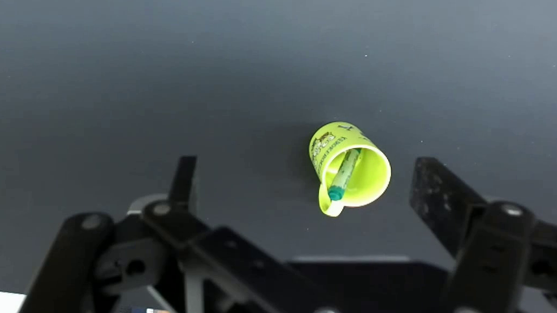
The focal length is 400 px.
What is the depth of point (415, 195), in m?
0.160
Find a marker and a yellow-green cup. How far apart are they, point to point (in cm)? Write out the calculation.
Marker: at (340, 181), depth ≈ 50.4 cm
Yellow-green cup: at (338, 137), depth ≈ 52.4 cm
Gap in the image plane ≈ 5.4 cm
Depth gap = 52.4 − 50.4 = 2.0 cm
Distance = √(gap in the image plane² + depth gap²) = √(5.4² + 2.0²) = 5.8 cm
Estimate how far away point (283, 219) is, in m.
0.631
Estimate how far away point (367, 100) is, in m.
0.570
